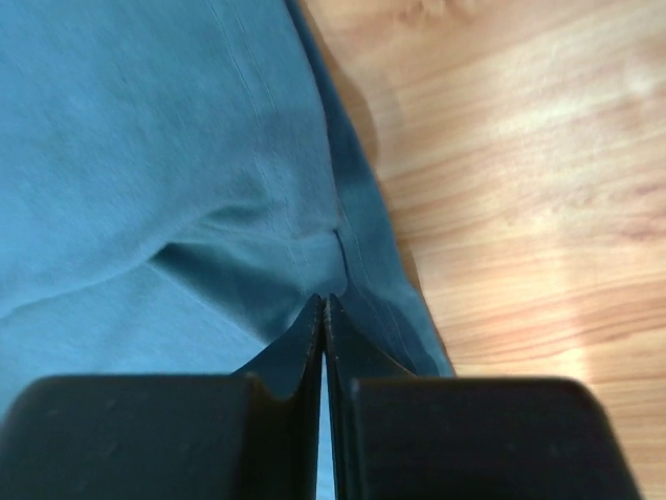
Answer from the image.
Out of the point at [175, 267] and the point at [235, 216], the one further from the camera is the point at [175, 267].
Out of the point at [427, 359] and the point at [64, 21], the one further from the camera is the point at [427, 359].
Out of the point at [19, 239] and the point at [214, 136], the one further from the camera is the point at [19, 239].
